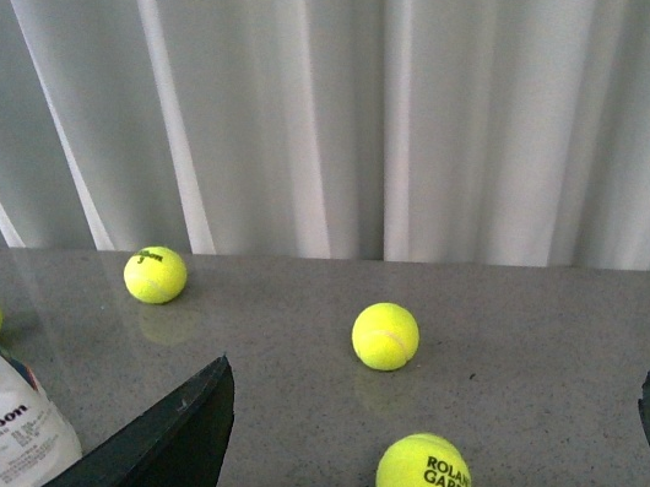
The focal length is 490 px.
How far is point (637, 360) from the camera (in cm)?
52.4
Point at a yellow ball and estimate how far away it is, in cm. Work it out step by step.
Position in the image: (422, 479)
Opposite edges: (377, 485), (471, 485)
Size in pixels = 471 − 377 = 94 px
True size ≈ 6.4 cm
Depth = focal length × true size ÷ size in pixels = 490 × 6.4 ÷ 94 = 33.4 cm
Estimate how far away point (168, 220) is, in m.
0.724
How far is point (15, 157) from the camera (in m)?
0.662
